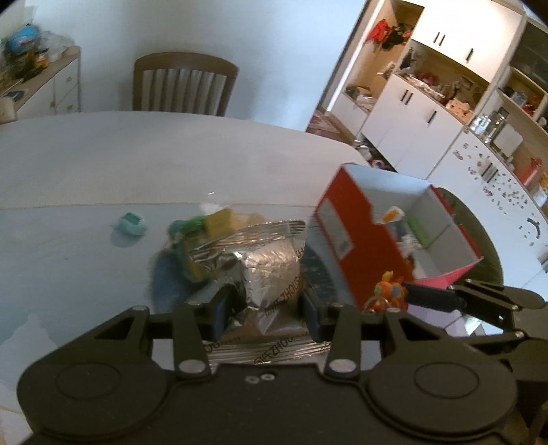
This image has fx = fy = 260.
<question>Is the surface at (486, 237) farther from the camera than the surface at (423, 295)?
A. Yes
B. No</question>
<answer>A. Yes</answer>
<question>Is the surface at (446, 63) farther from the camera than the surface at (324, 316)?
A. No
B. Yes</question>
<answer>B. Yes</answer>
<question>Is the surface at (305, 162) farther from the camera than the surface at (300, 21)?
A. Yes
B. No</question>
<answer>B. No</answer>
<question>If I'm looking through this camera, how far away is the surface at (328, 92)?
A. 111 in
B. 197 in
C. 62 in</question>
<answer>A. 111 in</answer>
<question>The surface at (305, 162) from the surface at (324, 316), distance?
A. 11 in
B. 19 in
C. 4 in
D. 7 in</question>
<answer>B. 19 in</answer>
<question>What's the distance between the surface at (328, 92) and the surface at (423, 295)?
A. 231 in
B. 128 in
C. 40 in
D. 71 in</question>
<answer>B. 128 in</answer>
